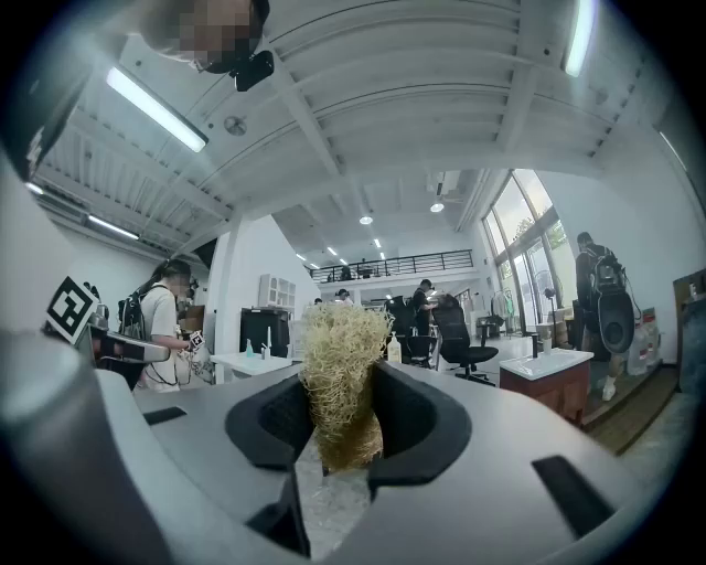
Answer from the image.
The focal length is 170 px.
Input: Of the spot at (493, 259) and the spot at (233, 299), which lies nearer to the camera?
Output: The spot at (233, 299)
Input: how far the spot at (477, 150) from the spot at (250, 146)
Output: 2.3 m
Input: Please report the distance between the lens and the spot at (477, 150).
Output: 1.2 m
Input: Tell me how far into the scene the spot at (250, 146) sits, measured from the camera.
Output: 1.3 m
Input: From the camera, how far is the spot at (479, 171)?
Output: 3.6 m
